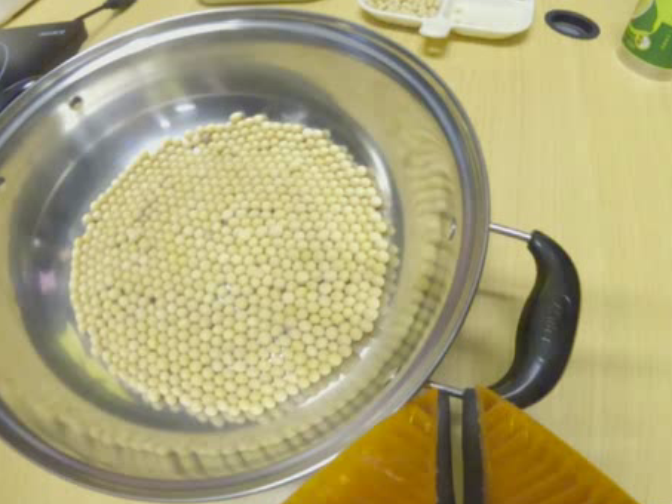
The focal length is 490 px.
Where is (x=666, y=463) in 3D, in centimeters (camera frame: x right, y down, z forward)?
(15.2, 12.6, 17.3)

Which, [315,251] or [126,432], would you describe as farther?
[315,251]

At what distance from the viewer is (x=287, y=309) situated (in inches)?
9.03

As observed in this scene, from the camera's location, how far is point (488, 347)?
0.725 ft

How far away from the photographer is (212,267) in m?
0.24

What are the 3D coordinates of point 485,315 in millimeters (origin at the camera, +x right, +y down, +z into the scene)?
(74, 37, 230)

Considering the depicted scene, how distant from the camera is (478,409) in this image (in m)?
0.12

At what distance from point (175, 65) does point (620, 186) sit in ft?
0.98

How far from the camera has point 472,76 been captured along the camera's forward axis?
332mm

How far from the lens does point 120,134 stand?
27.9 centimetres

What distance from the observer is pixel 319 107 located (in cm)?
27.7

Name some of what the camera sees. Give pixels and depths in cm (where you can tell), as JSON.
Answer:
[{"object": "steel pot", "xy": [15, 156]}, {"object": "wooden table", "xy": [668, 260], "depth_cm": 23.2}]

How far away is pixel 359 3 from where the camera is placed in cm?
37.2

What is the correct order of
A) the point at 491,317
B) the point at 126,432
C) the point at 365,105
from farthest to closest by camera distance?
the point at 365,105, the point at 491,317, the point at 126,432

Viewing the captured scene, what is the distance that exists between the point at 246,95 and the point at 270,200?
0.284ft

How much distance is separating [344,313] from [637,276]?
0.539ft

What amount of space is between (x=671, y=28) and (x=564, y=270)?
0.964 ft

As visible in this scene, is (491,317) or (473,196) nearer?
(473,196)
